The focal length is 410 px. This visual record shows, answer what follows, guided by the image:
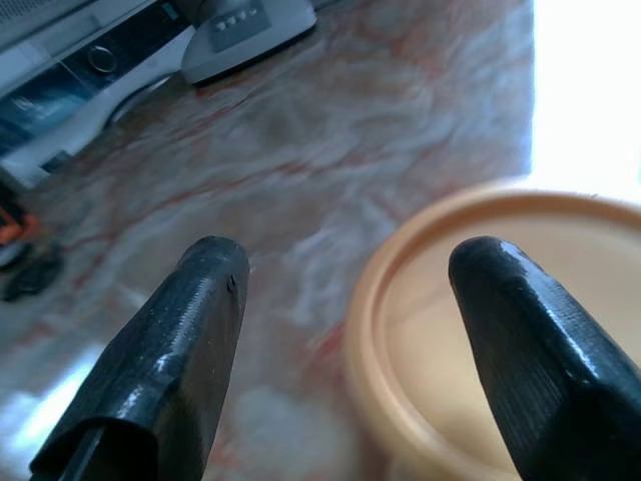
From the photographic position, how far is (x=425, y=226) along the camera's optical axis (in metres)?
0.169

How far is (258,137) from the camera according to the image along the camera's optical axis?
42.6 centimetres

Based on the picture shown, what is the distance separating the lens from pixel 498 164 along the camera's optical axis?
0.887ft

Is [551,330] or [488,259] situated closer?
[551,330]

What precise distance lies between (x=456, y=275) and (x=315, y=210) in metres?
0.208

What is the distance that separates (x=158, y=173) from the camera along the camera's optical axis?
453 mm

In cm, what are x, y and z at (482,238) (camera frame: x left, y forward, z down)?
(-3.7, 9.8, 0.0)

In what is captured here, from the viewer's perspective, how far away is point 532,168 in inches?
10.12

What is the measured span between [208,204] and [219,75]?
347 mm

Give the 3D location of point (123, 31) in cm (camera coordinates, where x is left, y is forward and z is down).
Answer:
(39.9, 79.3, -40.4)

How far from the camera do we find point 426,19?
1.622 feet

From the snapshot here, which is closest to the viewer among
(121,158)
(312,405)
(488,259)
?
(488,259)

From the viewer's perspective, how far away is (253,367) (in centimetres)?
22.5

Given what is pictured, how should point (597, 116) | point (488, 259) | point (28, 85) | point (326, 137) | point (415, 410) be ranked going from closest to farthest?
point (488, 259) → point (415, 410) → point (597, 116) → point (326, 137) → point (28, 85)

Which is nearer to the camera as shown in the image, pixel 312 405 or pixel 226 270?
pixel 226 270

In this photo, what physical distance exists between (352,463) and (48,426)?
7.61 inches

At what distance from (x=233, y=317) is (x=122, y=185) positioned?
1.448 feet

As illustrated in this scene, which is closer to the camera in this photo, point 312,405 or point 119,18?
point 312,405

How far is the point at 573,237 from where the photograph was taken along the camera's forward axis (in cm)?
15.3

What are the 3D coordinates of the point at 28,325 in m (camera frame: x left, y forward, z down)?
(0.246, 0.331, 0.073)

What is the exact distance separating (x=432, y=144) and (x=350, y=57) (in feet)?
0.791

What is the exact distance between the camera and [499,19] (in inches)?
16.68

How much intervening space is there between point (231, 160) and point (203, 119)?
0.488ft
